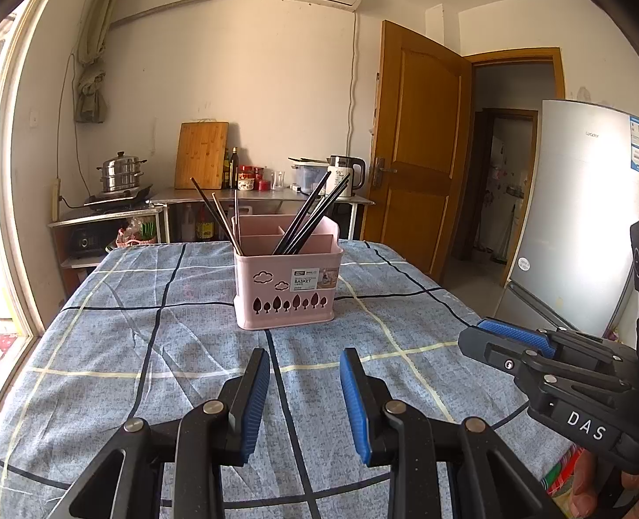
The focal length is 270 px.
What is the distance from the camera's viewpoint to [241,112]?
1504mm

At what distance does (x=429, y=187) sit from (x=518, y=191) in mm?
2652

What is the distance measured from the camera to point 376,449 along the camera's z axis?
0.062 m

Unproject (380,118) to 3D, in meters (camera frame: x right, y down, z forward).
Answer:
(0.366, -0.841, 1.423)

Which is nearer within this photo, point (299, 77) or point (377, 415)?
point (377, 415)

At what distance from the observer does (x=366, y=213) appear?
162.6 cm

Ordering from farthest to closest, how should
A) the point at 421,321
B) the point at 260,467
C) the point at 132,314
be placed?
the point at 421,321 → the point at 132,314 → the point at 260,467

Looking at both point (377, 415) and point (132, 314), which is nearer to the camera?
point (377, 415)

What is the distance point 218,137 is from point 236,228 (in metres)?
1.427

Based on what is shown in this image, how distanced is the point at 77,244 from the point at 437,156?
2326 mm

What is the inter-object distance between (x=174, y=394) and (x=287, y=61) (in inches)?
75.41

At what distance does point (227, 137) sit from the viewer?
153.5 cm

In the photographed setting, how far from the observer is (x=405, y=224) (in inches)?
68.62

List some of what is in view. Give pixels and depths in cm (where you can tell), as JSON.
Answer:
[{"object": "counter", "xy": [245, 196], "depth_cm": 135.7}, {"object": "fridge", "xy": [583, 207]}, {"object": "pink utensil basket", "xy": [286, 282], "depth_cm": 36.0}, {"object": "blue checked cloth", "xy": [135, 352], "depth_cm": 27.2}, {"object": "kettle", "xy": [345, 176]}, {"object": "wooden door", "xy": [416, 154], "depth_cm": 157.0}]

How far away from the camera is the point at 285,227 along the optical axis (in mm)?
426

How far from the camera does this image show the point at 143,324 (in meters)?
0.325

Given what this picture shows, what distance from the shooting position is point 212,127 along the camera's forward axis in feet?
4.746

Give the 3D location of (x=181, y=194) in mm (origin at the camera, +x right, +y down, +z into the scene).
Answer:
(-733, -364, 1291)
